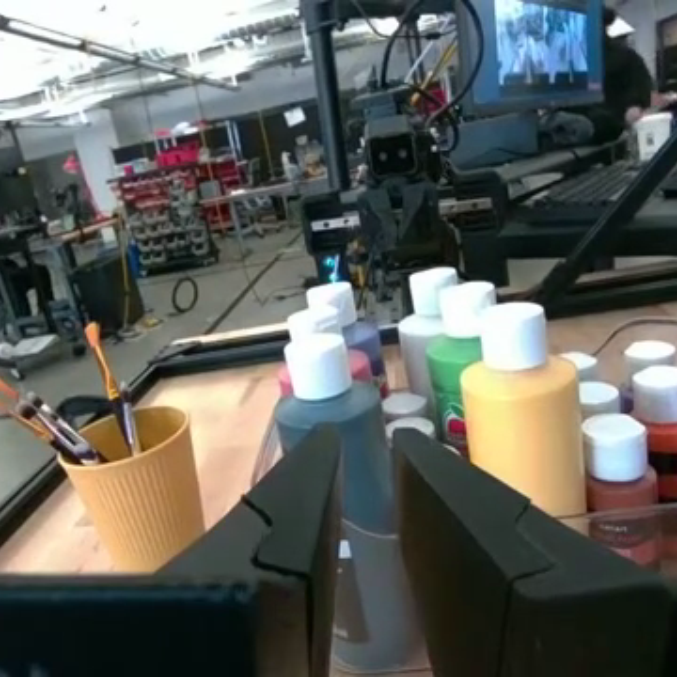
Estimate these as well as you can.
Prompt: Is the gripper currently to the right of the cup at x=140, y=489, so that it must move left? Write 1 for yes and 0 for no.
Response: 1

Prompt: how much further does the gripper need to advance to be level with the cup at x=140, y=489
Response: 21.5 centimetres

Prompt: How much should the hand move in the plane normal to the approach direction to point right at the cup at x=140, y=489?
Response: 11.2 centimetres left, then 15.0 centimetres down

